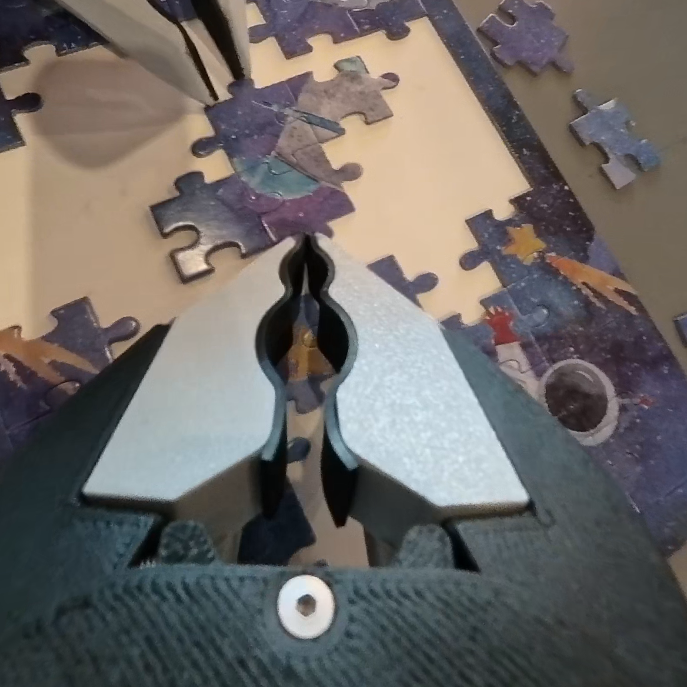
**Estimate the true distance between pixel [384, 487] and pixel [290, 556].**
A straight line from pixel [384, 487] to pixel [290, 556] would be 8.2 cm long.

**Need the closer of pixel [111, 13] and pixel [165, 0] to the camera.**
Of pixel [111, 13] and pixel [165, 0], the one in front from the camera's view is pixel [111, 13].

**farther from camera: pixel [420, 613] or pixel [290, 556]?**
As for pixel [420, 613] and pixel [290, 556], the farther away is pixel [290, 556].

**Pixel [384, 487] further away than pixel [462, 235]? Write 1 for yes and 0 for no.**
0

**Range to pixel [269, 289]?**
From where the picture was taken, pixel [269, 289] is about 10.4 cm away.

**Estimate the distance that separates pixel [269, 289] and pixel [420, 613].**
Between pixel [269, 289] and pixel [420, 613], the distance is 6.9 cm.

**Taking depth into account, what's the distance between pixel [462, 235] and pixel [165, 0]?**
Straight-line distance, pixel [462, 235] to pixel [165, 0]: 13.6 cm.

